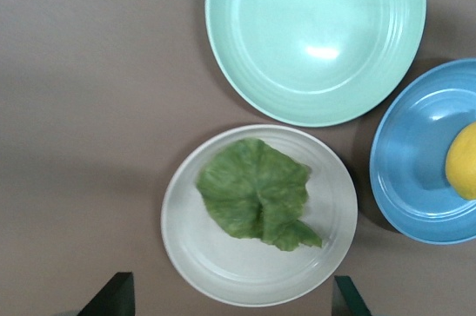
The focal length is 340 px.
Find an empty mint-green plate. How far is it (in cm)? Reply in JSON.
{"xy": [314, 30], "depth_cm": 31.8}
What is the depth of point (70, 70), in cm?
30.7
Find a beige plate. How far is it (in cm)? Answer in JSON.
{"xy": [234, 268], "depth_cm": 36.7}
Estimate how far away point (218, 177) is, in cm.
33.3
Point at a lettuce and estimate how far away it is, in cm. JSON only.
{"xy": [258, 190], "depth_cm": 33.9}
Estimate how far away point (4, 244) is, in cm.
34.1
